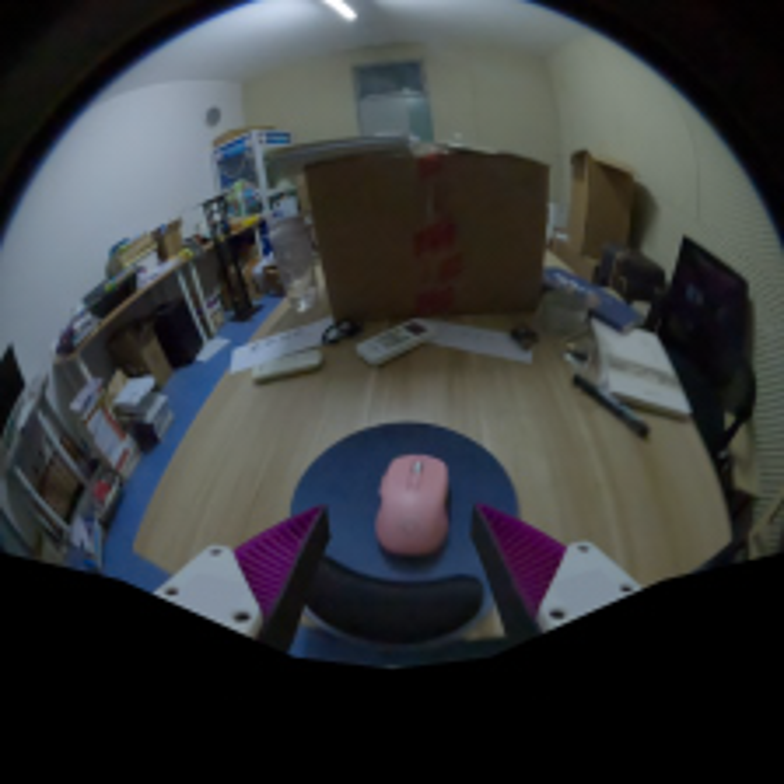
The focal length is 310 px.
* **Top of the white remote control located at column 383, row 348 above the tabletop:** 21 millimeters
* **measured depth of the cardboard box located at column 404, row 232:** 461 millimeters
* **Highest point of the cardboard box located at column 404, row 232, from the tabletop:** 303 millimeters
